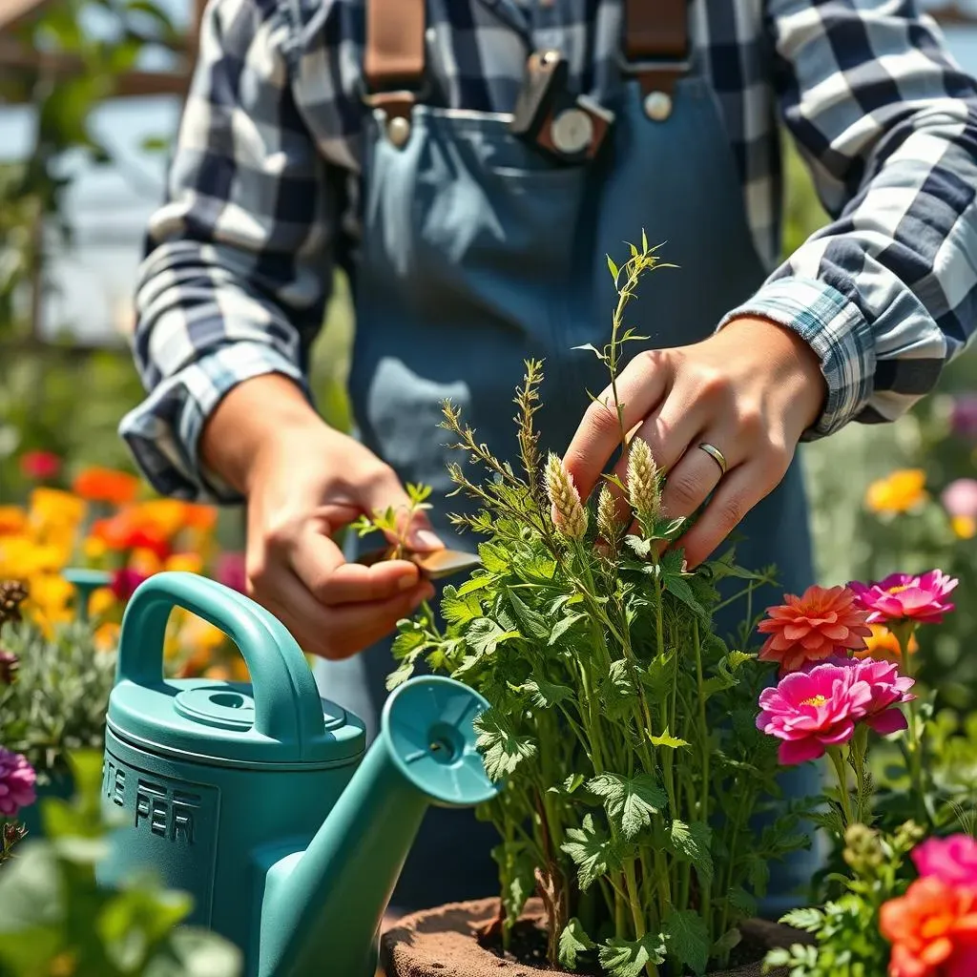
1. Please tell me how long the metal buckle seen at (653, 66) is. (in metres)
Approximately 0.042 metres
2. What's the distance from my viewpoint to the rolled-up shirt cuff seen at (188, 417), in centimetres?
Approximately 110.6 centimetres
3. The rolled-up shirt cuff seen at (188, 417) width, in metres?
Approximately 0.101 metres
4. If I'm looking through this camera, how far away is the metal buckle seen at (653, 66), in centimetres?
Approximately 111.1 centimetres
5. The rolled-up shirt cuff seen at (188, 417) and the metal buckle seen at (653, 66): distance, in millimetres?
Approximately 336 millimetres
